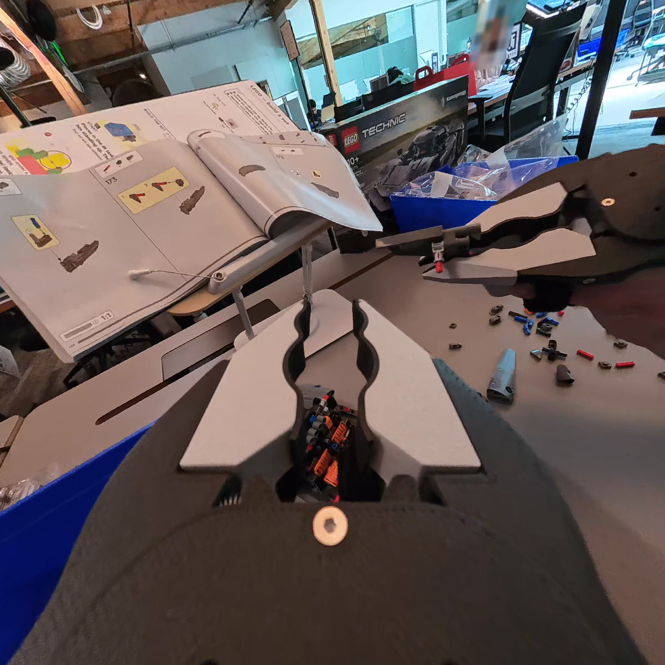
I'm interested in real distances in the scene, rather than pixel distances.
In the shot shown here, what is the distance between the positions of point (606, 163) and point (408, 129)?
1.802 feet

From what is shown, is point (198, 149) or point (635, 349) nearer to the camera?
point (635, 349)

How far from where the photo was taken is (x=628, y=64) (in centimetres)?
401.5

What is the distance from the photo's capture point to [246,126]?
45.5cm

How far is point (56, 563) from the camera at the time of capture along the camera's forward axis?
287 millimetres

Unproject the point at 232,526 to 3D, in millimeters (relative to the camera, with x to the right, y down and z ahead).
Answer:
(-18, 34, 49)

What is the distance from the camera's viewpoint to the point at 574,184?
0.616 ft

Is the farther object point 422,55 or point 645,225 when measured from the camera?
point 422,55

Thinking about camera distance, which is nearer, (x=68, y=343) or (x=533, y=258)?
(x=533, y=258)

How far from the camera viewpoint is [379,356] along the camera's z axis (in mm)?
95

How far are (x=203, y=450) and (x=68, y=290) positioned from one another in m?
0.33

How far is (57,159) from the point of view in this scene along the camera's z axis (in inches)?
13.23

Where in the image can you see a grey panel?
(502,378)

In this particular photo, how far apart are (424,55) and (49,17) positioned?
550.7 centimetres

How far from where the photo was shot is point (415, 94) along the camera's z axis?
1.963 ft

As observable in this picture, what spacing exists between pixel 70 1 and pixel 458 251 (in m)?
7.07

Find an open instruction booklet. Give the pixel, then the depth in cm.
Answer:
[144,215], 33.5 cm

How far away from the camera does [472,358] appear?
36.1 centimetres

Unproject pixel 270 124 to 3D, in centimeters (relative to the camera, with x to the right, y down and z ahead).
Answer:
(-10.5, -35.3, 47.5)
